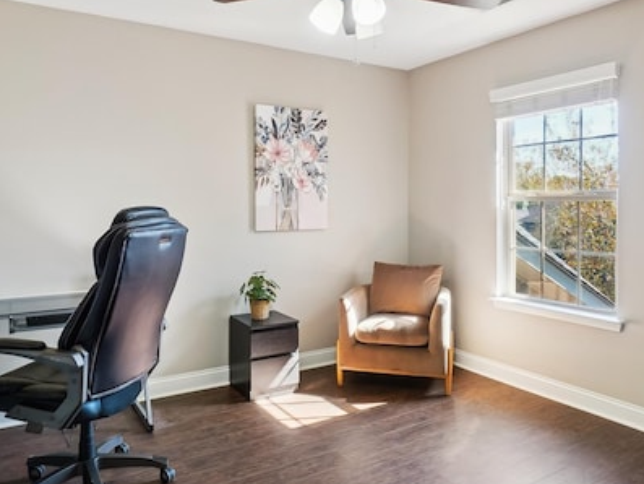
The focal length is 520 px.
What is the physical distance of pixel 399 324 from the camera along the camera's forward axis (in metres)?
3.64

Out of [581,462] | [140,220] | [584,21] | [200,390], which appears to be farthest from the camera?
[200,390]

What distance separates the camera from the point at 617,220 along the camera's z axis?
3.07m

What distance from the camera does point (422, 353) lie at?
3.55 meters

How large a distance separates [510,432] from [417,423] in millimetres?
517

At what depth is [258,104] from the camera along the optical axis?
3.79m

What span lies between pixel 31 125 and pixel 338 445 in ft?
8.34

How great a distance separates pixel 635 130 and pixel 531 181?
814mm

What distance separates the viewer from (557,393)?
3.44 meters

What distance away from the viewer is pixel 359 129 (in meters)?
4.31

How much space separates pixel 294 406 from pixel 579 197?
2.28 m

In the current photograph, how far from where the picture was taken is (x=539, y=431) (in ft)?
9.82

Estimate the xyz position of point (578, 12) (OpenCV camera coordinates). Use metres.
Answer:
(1.60, -1.43, 3.10)

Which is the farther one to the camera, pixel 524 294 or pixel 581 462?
pixel 524 294

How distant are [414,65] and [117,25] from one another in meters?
2.40

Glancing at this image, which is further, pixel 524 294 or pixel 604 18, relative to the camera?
pixel 524 294

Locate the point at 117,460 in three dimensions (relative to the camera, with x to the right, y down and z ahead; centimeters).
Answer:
(-92, 98, 245)

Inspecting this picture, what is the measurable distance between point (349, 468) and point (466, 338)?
6.11 ft

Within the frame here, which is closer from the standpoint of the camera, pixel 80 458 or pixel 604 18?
pixel 80 458

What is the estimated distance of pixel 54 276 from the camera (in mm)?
3209

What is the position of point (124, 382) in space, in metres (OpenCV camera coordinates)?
(-0.81, 0.57, 2.21)

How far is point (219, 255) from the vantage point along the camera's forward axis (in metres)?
3.73

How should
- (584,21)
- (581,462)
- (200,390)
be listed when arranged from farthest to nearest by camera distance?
1. (200,390)
2. (584,21)
3. (581,462)
